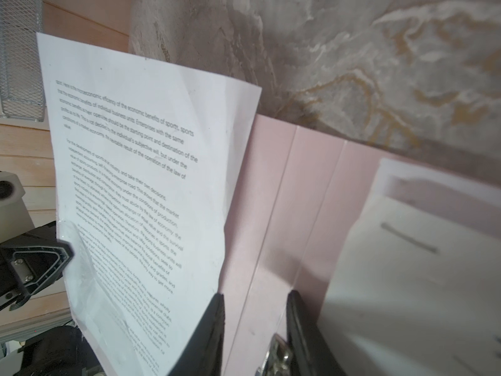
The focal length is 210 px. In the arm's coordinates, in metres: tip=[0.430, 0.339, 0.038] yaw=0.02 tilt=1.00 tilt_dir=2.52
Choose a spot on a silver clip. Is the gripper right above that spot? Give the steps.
Silver clip: at (278, 355)
Spot straight below the gripper: (269, 295)
Error right in the picture ≈ 0.005 m
Error up in the picture ≈ -0.024 m
Picture right, in the arm's axes = (cos(yaw), sin(yaw)) = (cos(0.02), sin(0.02)) = (1.000, 0.020)
Picture up, in the arm's axes = (-sin(yaw), cos(yaw)) = (-0.020, 1.000)
Move = error right * picture right + error up * picture up = 0.005 * (1.000, 0.020) + (-0.024) * (-0.020, 1.000) = (0.005, -0.024) m
Goal = tip + move = (0.430, 0.339) + (0.005, -0.024) = (0.435, 0.315) m
Distance to move = sqrt(0.005^2 + (-0.024)^2) = 0.025 m
Lined up (within 0.02 m)? 0.025 >= 0.02, so no
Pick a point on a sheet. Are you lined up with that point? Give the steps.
Sheet: at (151, 123)
Spot straight below the gripper: (269, 295)
Error right in the picture ≈ -0.063 m
Error up in the picture ≈ 0.089 m
Picture right, in the arm's axes = (cos(yaw), sin(yaw)) = (cos(0.02), sin(0.02)) = (1.000, 0.020)
Picture up, in the arm's axes = (-sin(yaw), cos(yaw)) = (-0.020, 1.000)
Move = error right * picture right + error up * picture up = -0.063 * (1.000, 0.020) + 0.089 * (-0.020, 1.000) = (-0.065, 0.088) m
Goal = tip + move = (0.430, 0.339) + (-0.065, 0.088) = (0.365, 0.427) m
Distance to move = sqrt((-0.065)^2 + 0.088^2) = 0.109 m
Lined up (within 0.02 m)? 0.109 >= 0.02, so no
